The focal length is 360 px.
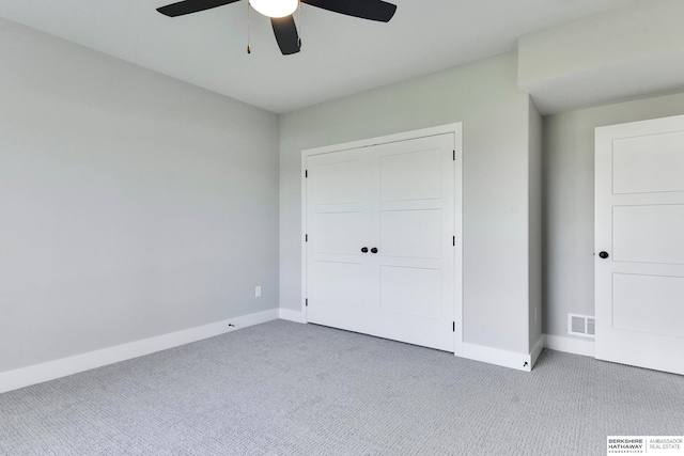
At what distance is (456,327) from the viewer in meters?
3.25

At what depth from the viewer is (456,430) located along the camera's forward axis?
2018 millimetres

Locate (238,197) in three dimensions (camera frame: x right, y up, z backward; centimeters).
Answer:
(-119, 36, -412)

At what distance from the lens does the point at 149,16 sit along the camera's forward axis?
249 cm

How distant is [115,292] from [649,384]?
4.25 metres

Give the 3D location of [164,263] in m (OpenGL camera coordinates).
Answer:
(-1.70, -0.34, -3.42)

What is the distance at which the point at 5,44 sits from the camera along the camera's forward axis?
2533mm

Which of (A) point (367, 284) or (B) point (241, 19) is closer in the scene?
(B) point (241, 19)

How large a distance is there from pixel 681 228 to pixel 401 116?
2457 millimetres

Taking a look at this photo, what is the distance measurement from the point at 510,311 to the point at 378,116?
2258 millimetres

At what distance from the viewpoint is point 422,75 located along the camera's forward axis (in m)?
3.45

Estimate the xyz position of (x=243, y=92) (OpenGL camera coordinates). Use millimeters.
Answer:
(-1071, 1471, -3873)

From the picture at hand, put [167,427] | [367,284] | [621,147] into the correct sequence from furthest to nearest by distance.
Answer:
[367,284] > [621,147] > [167,427]

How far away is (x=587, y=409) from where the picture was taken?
225cm

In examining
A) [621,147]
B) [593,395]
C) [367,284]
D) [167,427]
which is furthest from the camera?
[367,284]

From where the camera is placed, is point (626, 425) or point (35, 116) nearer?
point (626, 425)

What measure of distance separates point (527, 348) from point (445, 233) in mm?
1162

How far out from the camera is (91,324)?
9.65 feet

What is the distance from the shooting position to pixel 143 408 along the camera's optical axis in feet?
7.43

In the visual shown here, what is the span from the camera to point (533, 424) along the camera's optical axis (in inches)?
82.0

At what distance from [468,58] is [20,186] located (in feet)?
12.0

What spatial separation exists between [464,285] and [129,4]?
3.32 metres

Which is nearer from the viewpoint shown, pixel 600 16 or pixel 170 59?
pixel 600 16
